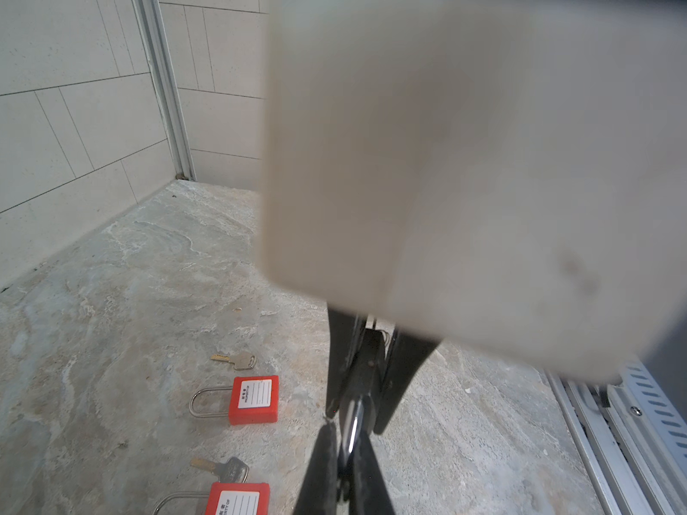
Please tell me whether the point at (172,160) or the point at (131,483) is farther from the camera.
Between the point at (172,160) and the point at (131,483), the more distant from the lens is the point at (172,160).

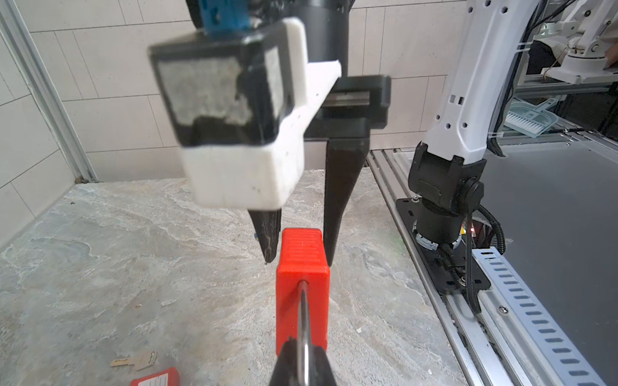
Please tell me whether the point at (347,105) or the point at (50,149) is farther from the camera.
Between the point at (347,105) and the point at (50,149), the more distant from the lens is the point at (50,149).

